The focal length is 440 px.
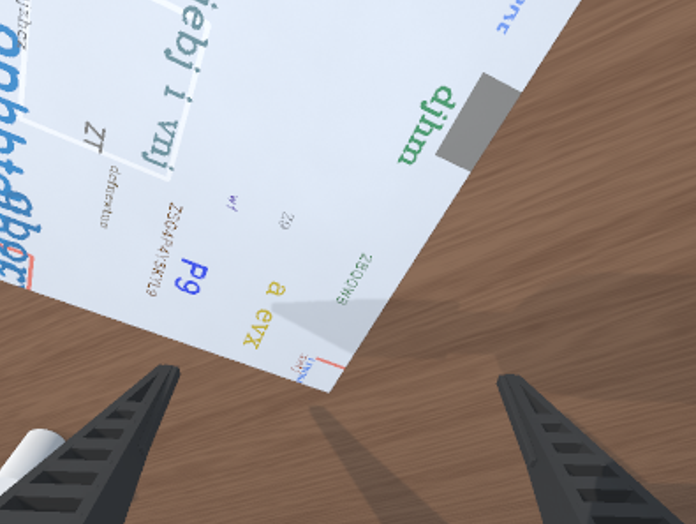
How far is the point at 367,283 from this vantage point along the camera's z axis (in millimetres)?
166

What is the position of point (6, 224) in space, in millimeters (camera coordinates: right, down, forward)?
(-123, -13, 153)

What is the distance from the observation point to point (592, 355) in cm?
18.4

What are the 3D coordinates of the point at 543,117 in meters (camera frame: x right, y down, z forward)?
(0.059, -0.044, 0.136)

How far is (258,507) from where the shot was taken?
242mm

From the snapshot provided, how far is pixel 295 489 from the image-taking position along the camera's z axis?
0.23 m

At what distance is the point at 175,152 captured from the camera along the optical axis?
140 mm

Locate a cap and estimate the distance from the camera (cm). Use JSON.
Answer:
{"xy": [27, 457], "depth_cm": 19.6}

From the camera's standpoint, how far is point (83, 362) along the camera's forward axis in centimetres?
18.7

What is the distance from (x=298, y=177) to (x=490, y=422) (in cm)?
14.5

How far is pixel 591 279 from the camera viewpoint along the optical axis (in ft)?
0.54

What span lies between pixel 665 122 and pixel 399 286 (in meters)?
0.10

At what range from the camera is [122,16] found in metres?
0.12

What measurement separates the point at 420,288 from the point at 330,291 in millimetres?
34

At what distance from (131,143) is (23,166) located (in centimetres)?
3.9

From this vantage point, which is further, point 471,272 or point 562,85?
point 471,272
